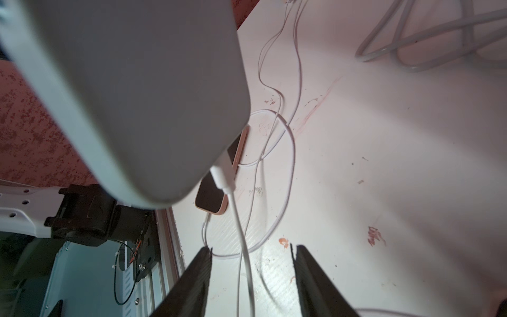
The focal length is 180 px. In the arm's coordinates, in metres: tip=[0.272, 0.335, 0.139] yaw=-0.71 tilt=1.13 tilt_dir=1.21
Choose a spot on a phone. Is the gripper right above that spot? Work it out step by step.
Phone: at (210, 198)
Spot straight below the gripper: (321, 265)
Error right in the image ≈ -0.162 m
Error up in the image ≈ 0.092 m
Image right, in the arm's axes = (cos(yaw), sin(yaw)) = (cos(-0.71), sin(-0.71)) = (0.758, -0.652)
Image up, in the arm's axes = (-sin(yaw), cos(yaw)) = (0.652, 0.758)
Move = error right × image right + error up × image up = -0.162 × (0.758, -0.652) + 0.092 × (0.652, 0.758) = (-0.063, 0.175) m
New position = tip + move = (0.272, 0.335) + (-0.063, 0.175) = (0.209, 0.510) m
Distance to move = √((-0.063)² + 0.175²) = 0.186 m
Lined up (within 0.02 m)? 0.186 ≥ 0.02, so no
